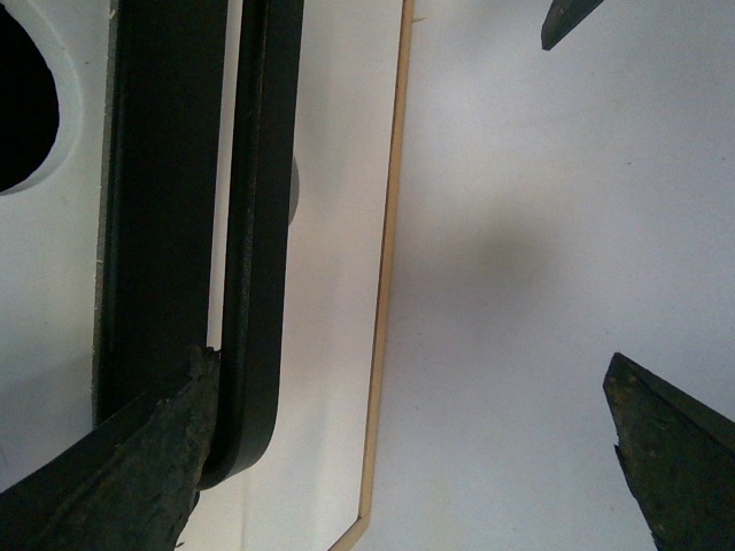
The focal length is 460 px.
Operator: For alignment with the handle seen at column 263, row 229, would you move the gripper left or right? Format: JSON
Robot: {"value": "left"}
Operator: How would the gripper need to translate, in its own coordinates, for its tips to touch the drawer seen at column 59, row 299? Give it in m. A rough figure will do. Format: JSON Use signs: + is right and down and forward.
Robot: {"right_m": -0.07, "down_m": -0.02, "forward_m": 0.00}
Operator: How far vertically does the handle seen at column 263, row 229 sit from the gripper's forward line, in the gripper's own frame? Give it in m. A rough figure will do. Format: JSON Positive means down.
Robot: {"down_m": -0.03}
